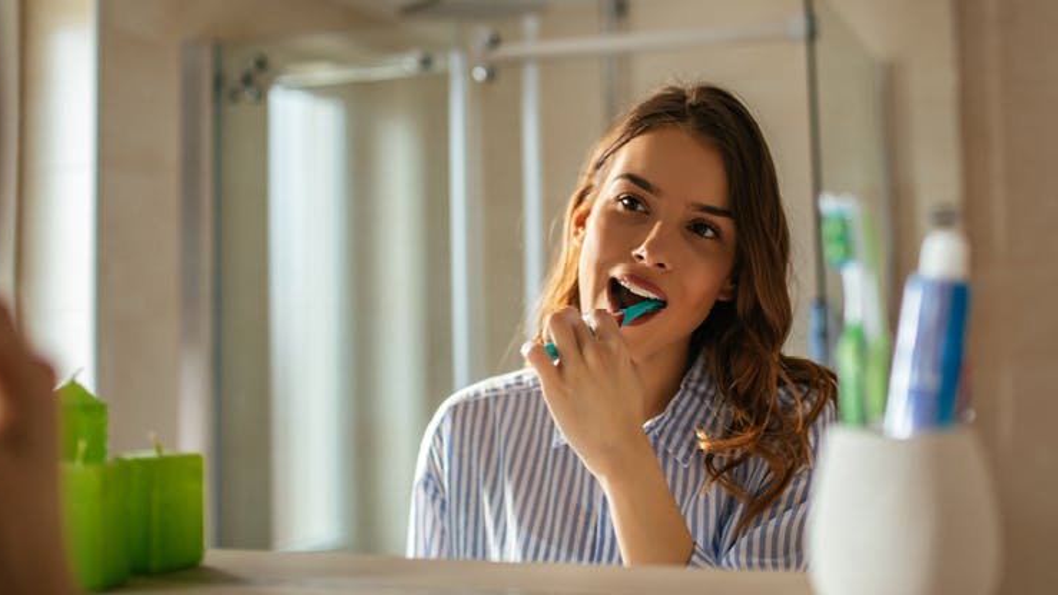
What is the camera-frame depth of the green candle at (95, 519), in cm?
54.5
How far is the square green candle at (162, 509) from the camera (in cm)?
58.0
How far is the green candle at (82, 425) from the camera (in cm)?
56.5
